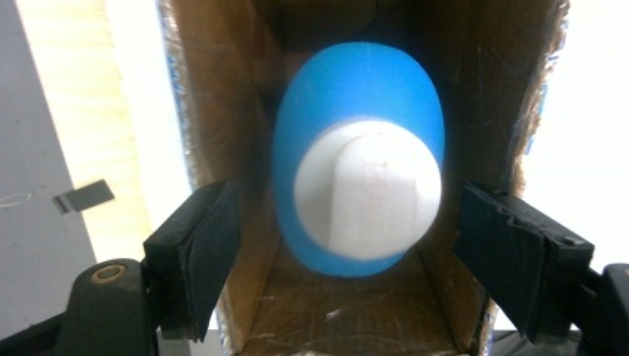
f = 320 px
When you look at this photo, can you tell me which of the two, the brown cardboard box or the white cap, is positioned farther away from the camera that took it?
brown cardboard box
From this photo, how wide is the white cap in meters? Just the number.
0.030
